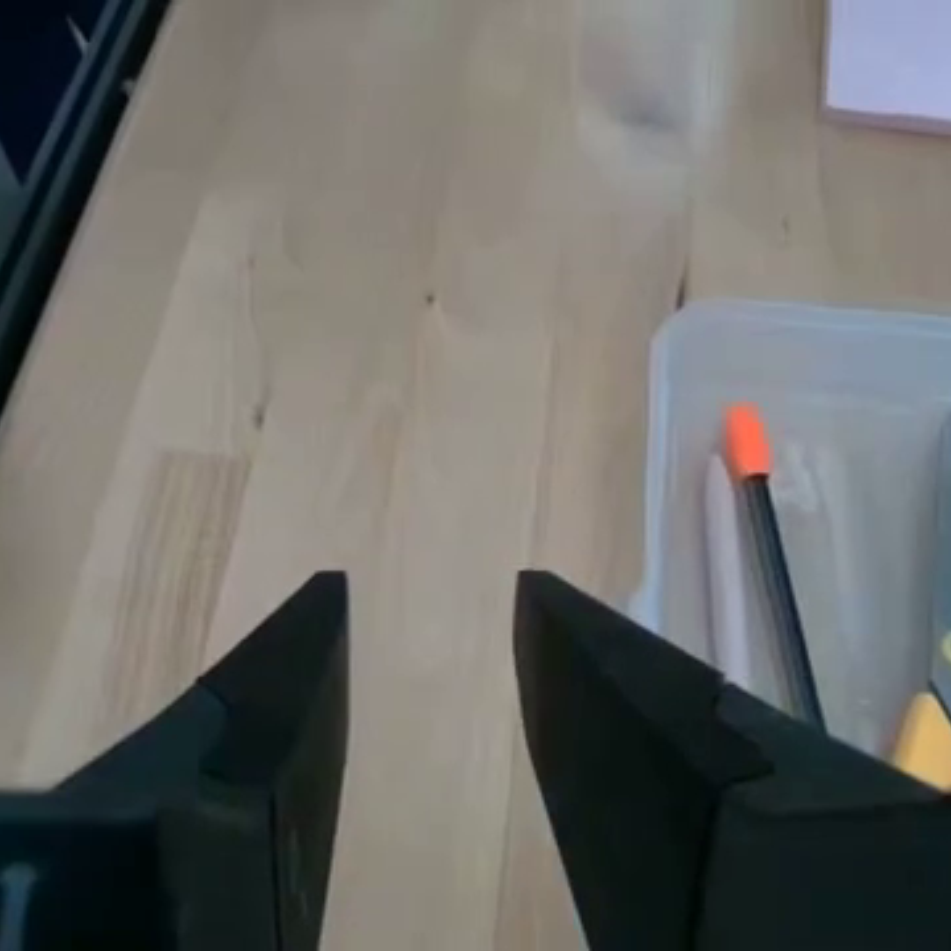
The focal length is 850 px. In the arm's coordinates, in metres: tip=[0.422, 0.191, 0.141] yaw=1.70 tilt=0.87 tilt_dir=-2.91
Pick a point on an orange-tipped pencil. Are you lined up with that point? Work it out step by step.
Orange-tipped pencil: pixel (767, 571)
Where the gripper would land if it went straight down: (474, 799)
Offset right in the picture ≈ 0.087 m
Offset up in the picture ≈ 0.059 m
Picture right, in the arm's axes = (cos(yaw), sin(yaw)) = (cos(1.70), sin(1.70)) = (-0.129, 0.992)
Picture up, in the arm's axes = (-sin(yaw), cos(yaw)) = (-0.992, -0.129)
Move = offset right × picture right + offset up × picture up = 0.087 × (-0.129, 0.992) + 0.059 × (-0.992, -0.129) = (-0.070, 0.079) m
Goal = tip + move = (0.422, 0.191) + (-0.070, 0.079) = (0.352, 0.270) m
Length of the move = √((-0.070)² + 0.079²) = 0.106 m
Lined up (within 0.02 m)? 0.106 ≥ 0.02, so no
